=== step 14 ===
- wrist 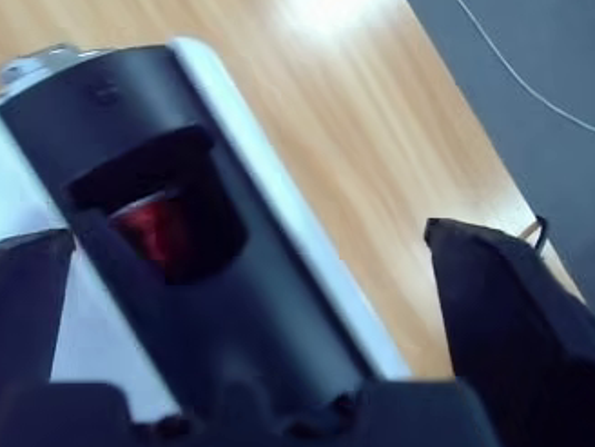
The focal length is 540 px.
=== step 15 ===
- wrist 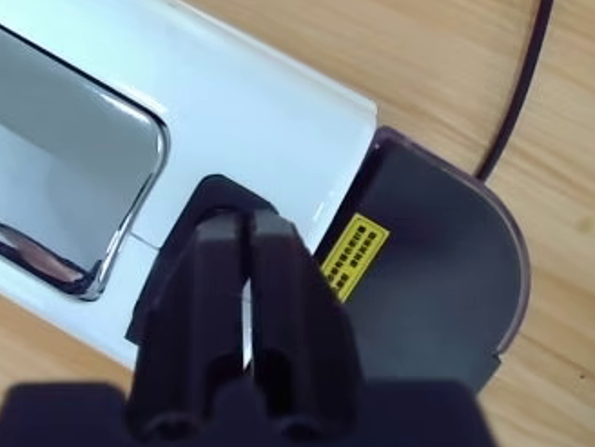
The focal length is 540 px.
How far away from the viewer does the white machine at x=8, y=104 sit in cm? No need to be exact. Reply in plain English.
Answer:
Maybe 12 centimetres.
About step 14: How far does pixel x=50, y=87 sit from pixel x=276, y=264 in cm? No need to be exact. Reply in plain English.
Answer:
~7 centimetres
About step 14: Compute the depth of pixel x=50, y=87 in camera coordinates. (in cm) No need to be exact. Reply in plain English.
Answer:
Approximately 12 centimetres.
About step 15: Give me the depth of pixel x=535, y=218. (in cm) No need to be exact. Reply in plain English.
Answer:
Somewhere near 33 centimetres.
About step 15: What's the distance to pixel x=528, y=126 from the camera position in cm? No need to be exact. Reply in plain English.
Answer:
I'd say 33 centimetres.
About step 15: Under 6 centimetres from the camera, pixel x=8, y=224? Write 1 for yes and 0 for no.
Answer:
0
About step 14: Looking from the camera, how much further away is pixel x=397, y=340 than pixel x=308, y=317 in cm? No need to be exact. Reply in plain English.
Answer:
27 centimetres, approximately.
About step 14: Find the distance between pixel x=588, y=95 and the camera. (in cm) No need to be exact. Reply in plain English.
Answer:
It's 184 centimetres away.
